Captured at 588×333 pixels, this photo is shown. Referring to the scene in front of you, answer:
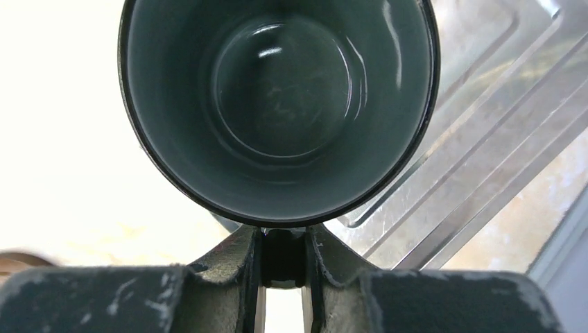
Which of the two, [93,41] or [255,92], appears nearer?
[255,92]

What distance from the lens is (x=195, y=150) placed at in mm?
126

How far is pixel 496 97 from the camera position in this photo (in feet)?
0.728

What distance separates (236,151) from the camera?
0.146 m

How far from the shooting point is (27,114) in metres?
0.228

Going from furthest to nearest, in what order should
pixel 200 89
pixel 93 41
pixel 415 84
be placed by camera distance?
pixel 93 41 > pixel 200 89 > pixel 415 84

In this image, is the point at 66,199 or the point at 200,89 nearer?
the point at 200,89

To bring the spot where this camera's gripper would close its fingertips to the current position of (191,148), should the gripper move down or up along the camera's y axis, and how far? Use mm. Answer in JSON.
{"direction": "up", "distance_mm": 29}

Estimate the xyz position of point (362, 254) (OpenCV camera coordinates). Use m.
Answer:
(0.053, 0.067, 0.233)

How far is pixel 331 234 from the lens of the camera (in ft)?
0.333

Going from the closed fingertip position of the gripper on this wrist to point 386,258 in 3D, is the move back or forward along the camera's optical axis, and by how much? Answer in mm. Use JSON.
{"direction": "forward", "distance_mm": 84}

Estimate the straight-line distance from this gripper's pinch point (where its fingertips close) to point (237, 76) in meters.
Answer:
0.071

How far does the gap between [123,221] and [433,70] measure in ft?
0.781

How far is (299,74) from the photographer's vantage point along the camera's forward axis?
0.152 metres

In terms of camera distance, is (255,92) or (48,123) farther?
(48,123)

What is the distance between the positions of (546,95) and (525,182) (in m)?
0.066

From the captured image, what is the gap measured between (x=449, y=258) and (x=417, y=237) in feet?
0.101

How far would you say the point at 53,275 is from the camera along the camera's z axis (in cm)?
3.3

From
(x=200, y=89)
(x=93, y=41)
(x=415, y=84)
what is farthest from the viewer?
(x=93, y=41)

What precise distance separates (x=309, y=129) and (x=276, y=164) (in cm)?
2.6

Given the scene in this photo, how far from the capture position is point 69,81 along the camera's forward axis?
0.738 feet

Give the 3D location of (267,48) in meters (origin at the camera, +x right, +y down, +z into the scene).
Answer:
(-0.014, -0.060, 0.151)

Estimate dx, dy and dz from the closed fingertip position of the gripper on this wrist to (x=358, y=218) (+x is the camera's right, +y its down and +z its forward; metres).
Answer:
(0.054, 0.018, 0.082)

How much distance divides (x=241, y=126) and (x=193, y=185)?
0.054 m

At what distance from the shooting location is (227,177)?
0.126 metres

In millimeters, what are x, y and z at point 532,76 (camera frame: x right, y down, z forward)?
(178, -68, 221)

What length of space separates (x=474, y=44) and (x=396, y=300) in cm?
24.7
